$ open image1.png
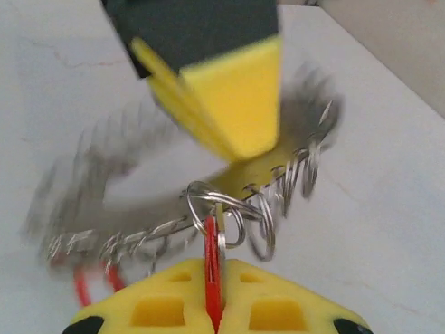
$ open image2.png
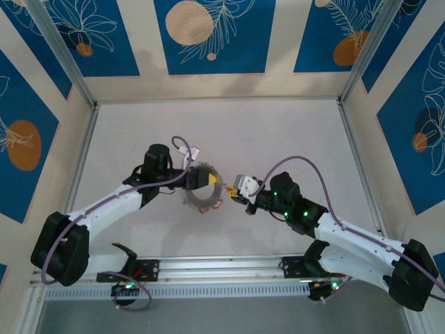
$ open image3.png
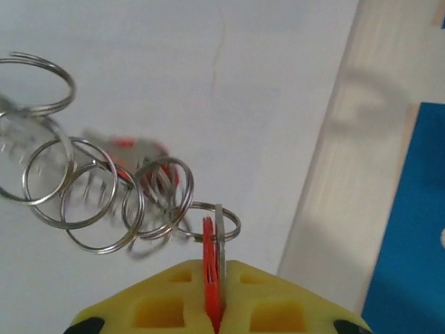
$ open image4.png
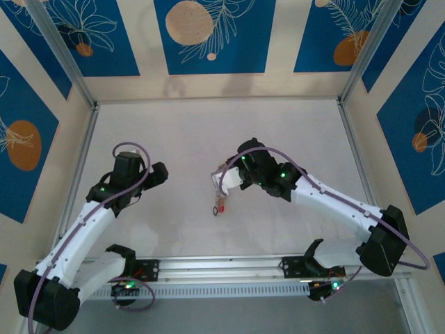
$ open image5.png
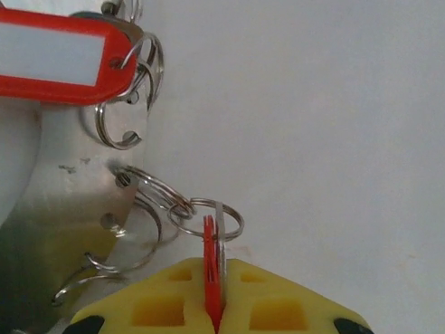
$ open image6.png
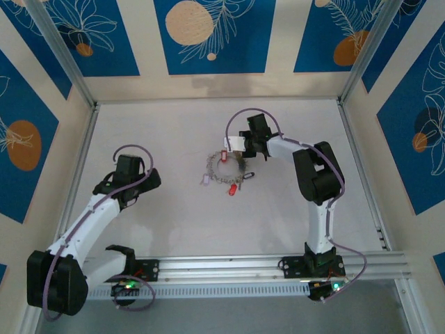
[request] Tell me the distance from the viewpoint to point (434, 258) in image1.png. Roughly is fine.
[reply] The picture puts point (434, 258) in image1.png at a depth of 376 mm.
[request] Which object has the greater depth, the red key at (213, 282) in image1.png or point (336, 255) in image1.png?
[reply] Comparing point (336, 255) in image1.png and the red key at (213, 282) in image1.png, the more distant object is point (336, 255) in image1.png.
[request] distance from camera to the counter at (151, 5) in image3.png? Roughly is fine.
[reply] The counter at (151, 5) in image3.png lies at roughly 286 mm from the camera.
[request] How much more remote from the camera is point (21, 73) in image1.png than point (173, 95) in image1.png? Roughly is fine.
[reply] Point (21, 73) in image1.png sits deeper in the scene than point (173, 95) in image1.png, by 266 mm.
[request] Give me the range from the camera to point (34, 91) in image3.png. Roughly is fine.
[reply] The camera sees point (34, 91) in image3.png at a depth of 232 mm.
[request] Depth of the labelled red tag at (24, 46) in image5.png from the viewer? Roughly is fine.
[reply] The camera sees the labelled red tag at (24, 46) in image5.png at a depth of 76 mm.
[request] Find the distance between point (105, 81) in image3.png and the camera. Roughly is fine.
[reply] By my estimate, point (105, 81) in image3.png is 271 mm from the camera.
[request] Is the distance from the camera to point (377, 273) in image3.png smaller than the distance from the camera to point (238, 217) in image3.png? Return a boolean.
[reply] False
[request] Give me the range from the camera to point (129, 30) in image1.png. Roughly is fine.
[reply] Point (129, 30) in image1.png is at a depth of 114 mm.
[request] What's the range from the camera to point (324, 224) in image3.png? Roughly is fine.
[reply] The distance between the lens and point (324, 224) in image3.png is 586 mm.
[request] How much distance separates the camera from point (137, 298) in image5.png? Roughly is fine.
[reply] By my estimate, point (137, 298) in image5.png is 71 mm from the camera.
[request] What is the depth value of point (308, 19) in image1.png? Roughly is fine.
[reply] By my estimate, point (308, 19) in image1.png is 715 mm from the camera.
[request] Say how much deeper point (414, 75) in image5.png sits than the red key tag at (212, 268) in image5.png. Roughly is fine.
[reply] Depth-wise, point (414, 75) in image5.png exceeds the red key tag at (212, 268) in image5.png by 116 mm.
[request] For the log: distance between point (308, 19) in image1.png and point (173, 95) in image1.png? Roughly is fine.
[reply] From point (308, 19) in image1.png to point (173, 95) in image1.png it is 669 mm.
